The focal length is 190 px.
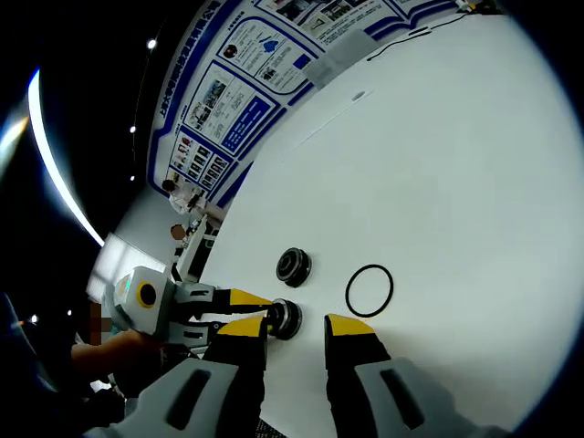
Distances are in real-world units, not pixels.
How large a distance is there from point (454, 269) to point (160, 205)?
4784 mm

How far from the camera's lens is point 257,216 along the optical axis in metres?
0.459

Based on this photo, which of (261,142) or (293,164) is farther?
(261,142)

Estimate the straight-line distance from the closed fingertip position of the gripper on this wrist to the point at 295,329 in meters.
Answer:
0.059

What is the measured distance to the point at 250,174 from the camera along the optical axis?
861 mm

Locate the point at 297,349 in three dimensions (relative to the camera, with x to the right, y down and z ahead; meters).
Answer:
(0.002, 0.116, 0.158)

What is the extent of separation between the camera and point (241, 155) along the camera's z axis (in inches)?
105.55

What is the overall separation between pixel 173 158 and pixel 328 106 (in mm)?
3353

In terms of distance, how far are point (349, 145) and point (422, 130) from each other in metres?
0.133

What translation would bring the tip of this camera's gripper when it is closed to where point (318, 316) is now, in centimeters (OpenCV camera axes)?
(1.6, 2.1, 4.0)

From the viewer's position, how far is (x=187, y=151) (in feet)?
8.840

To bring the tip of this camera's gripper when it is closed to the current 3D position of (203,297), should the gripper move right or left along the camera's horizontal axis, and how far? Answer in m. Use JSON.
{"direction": "left", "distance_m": 0.108}

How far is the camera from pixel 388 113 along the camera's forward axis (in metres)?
0.244

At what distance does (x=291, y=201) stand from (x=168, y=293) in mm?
252

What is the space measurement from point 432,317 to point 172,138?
350.1 centimetres

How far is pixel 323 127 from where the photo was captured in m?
0.444

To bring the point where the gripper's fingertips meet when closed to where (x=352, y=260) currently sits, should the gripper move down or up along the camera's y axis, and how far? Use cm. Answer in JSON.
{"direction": "up", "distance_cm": 3.1}

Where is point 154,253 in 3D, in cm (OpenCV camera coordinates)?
(-298.4, 56.0, 327.3)

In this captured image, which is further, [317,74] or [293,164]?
[317,74]

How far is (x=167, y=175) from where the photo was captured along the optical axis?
3217mm

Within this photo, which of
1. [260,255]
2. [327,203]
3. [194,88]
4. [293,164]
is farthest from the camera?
[194,88]

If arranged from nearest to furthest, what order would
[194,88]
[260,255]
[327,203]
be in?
[327,203], [260,255], [194,88]

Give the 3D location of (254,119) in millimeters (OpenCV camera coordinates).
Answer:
(-535, -1364, 2167)

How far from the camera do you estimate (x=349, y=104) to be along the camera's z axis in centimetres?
39.0

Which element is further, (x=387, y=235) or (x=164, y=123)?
(x=164, y=123)

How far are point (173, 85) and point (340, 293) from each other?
9.846 feet

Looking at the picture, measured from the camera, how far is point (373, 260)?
151 millimetres
